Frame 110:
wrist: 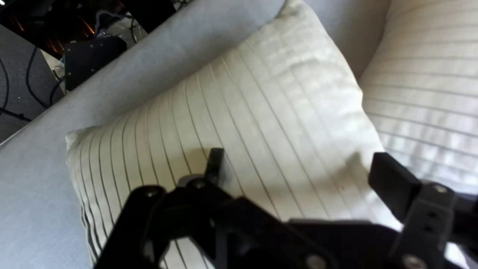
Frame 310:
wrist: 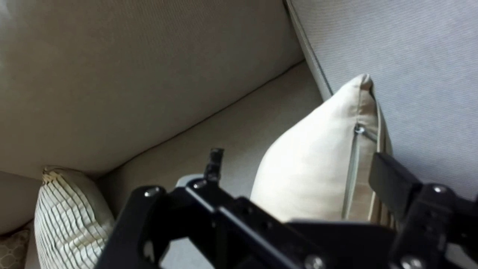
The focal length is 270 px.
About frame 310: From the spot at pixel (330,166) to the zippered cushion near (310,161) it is 1.5 cm.
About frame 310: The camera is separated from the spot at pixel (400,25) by 30.2 cm.
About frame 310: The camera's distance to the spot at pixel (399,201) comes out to 13.1 cm.
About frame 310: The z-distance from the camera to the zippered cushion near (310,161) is 20.3 cm.
